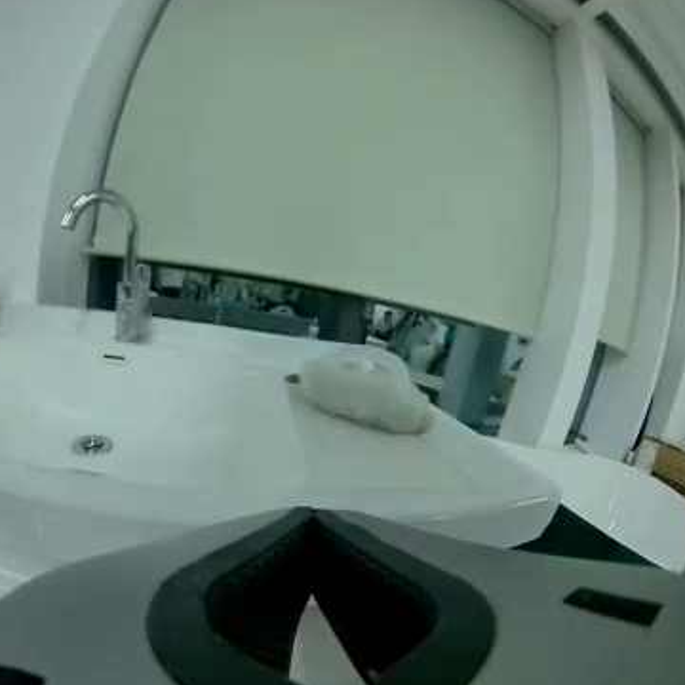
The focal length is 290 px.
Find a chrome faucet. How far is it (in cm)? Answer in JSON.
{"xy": [134, 307], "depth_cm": 45.5}
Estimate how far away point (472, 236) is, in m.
0.821
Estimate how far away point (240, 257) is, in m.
0.725
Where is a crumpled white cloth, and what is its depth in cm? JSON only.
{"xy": [362, 391], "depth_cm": 34.2}
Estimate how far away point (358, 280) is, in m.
0.800
